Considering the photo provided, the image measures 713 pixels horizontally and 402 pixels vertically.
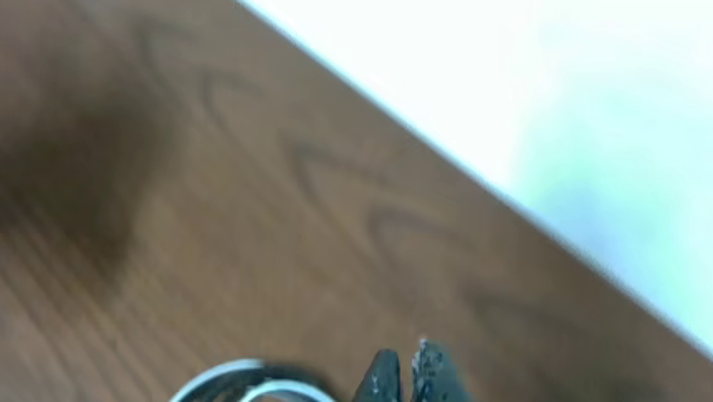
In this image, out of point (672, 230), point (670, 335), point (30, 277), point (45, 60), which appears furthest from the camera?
point (45, 60)

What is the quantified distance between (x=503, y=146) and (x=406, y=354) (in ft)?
0.678

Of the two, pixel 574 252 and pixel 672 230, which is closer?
pixel 672 230

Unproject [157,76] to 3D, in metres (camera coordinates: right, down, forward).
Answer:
(-0.178, -0.112, 0.501)

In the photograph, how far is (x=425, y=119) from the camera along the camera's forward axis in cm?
51.9

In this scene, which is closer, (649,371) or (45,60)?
(649,371)

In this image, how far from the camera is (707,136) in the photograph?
0.357 m

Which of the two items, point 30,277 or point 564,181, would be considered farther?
point 564,181

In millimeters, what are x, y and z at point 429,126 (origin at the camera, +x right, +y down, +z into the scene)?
(72, -73, 523)

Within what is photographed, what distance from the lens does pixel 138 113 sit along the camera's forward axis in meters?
0.475

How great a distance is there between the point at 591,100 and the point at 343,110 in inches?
8.90

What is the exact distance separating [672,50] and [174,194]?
0.378 m

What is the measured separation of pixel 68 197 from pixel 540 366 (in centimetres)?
38.3

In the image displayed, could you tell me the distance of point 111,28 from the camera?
1.715 ft

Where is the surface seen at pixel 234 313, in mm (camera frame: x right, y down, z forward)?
(-87, 81, 392)

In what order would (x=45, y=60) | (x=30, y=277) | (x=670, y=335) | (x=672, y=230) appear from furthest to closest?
(x=45, y=60)
(x=670, y=335)
(x=672, y=230)
(x=30, y=277)

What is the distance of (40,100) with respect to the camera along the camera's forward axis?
465 mm

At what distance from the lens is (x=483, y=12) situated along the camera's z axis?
1.365 feet

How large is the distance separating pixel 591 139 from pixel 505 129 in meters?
0.076

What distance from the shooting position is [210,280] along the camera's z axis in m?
0.402

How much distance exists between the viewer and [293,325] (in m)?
0.394

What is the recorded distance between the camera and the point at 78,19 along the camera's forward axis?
20.53 inches

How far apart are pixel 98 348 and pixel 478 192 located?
1.075 feet
